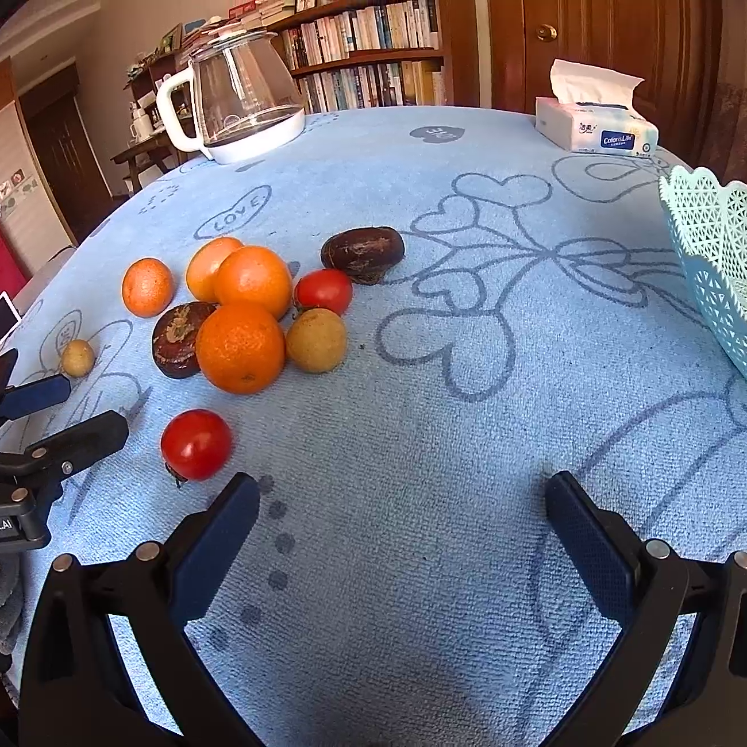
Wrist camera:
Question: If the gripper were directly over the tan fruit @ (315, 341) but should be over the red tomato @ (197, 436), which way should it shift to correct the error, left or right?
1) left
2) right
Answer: 1

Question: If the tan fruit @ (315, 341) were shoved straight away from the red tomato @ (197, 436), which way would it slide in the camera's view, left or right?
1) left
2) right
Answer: 2

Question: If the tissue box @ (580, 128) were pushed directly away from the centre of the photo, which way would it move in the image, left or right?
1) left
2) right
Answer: 2

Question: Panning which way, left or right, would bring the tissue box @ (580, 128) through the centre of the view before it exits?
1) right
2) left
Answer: 1

